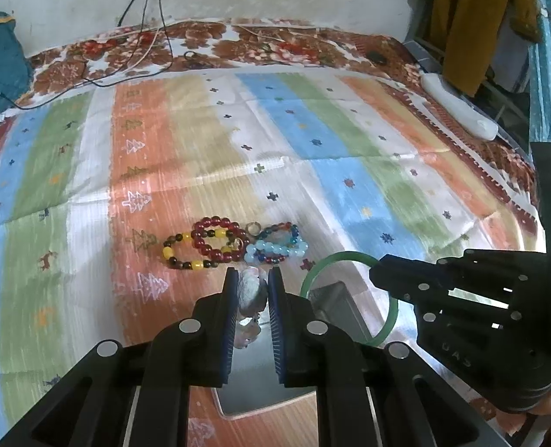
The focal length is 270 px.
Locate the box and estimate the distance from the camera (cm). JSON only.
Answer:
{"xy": [330, 303], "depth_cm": 26.5}

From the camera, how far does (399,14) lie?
92.4 centimetres

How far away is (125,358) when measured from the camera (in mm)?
62

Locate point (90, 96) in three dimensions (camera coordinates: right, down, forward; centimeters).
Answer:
(-43.5, -30.1, 46.9)

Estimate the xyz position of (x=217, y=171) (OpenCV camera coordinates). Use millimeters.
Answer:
(-88, -80, 396)

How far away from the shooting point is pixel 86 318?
0.724ft

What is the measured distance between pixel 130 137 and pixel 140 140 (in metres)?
0.023

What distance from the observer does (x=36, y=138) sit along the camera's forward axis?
365mm

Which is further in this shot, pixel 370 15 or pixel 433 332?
pixel 370 15

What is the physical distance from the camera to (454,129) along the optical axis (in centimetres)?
74.6

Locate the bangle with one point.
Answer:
(317, 268)

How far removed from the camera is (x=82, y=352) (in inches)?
7.76

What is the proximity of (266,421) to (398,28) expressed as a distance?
5.121 ft

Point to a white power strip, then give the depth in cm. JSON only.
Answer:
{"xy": [461, 107], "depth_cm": 78.4}

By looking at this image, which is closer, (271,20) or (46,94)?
(46,94)

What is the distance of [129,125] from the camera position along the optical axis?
1.407 feet

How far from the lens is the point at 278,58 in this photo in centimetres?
75.6

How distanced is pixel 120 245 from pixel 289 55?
81.0 cm

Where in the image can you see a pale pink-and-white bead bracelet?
(250,294)

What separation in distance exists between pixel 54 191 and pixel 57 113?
27.5 cm

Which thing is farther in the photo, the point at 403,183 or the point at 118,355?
the point at 403,183
